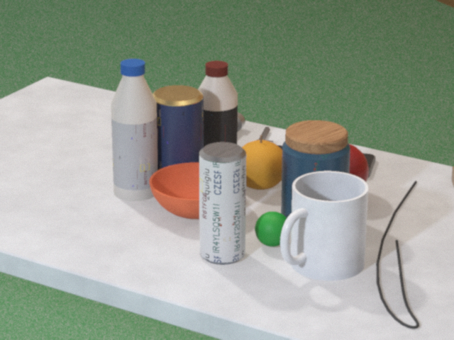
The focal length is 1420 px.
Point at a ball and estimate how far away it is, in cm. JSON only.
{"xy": [269, 228], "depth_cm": 165.2}
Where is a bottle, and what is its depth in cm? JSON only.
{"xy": [133, 134], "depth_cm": 175.5}
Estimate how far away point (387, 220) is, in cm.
174.3
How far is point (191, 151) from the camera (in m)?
1.80
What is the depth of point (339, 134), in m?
1.68
